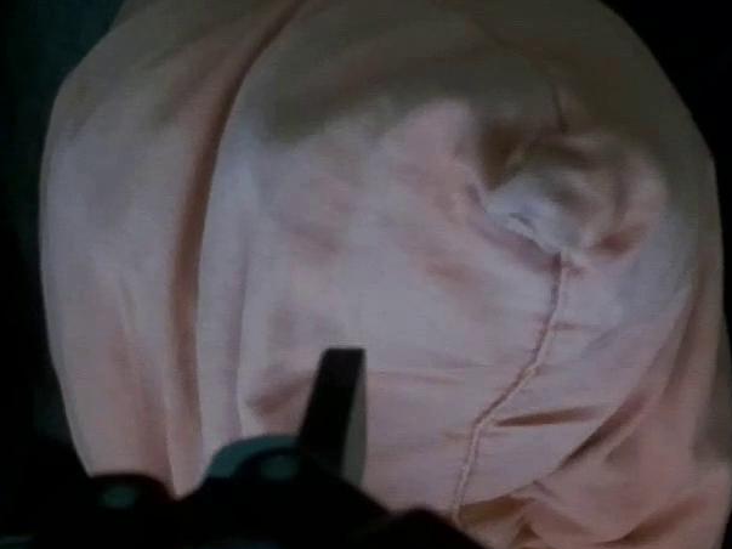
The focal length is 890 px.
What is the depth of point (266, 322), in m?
0.22
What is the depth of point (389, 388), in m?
0.25
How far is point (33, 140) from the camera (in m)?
0.45
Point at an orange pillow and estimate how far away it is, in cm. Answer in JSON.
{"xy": [380, 163], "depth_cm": 18.1}
